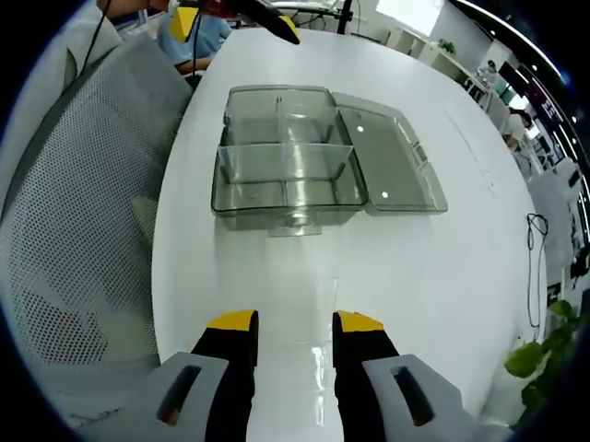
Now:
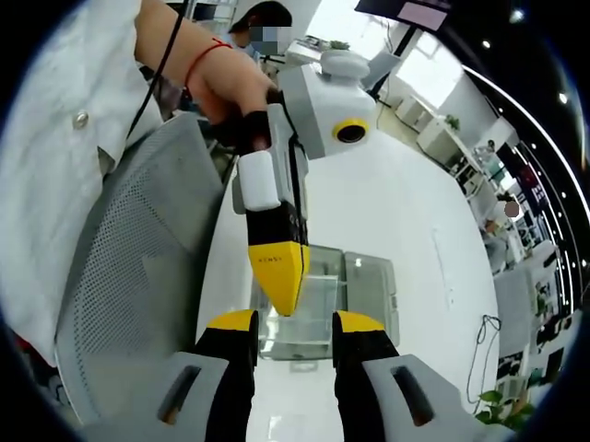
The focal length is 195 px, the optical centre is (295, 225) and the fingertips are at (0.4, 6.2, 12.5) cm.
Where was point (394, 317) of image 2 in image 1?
[427, 171]
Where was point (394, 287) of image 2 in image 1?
[415, 137]
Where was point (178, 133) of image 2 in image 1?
[141, 41]
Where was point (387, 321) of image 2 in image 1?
[419, 177]
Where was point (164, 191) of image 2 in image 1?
[128, 93]
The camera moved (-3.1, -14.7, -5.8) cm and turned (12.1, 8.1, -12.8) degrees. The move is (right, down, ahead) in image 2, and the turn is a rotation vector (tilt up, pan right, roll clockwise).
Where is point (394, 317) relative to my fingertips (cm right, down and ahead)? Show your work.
Match in image 1: (427, 171)
Lens distortion: too large to triangulate
Estimated depth ≈ 28.1 cm
Right of the camera ≈ 17.1 cm
Down from the camera ≈ 16.0 cm
From the fingertips = (right, down, depth) - fingertips = (17.1, 16.0, 28.1) - (0.4, 6.2, 12.5) = (16.7, 9.8, 15.6) cm
Between the fingers? no
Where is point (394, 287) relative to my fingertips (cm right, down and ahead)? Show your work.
Match in image 1: (415, 137)
Lens distortion: too large to triangulate
Estimated depth ≈ 30.8 cm
Right of the camera ≈ 17.8 cm
Down from the camera ≈ 11.3 cm
From the fingertips = (right, down, depth) - fingertips = (17.8, 11.3, 30.8) - (0.4, 6.2, 12.5) = (17.4, 5.1, 18.3) cm
Between the fingers? no
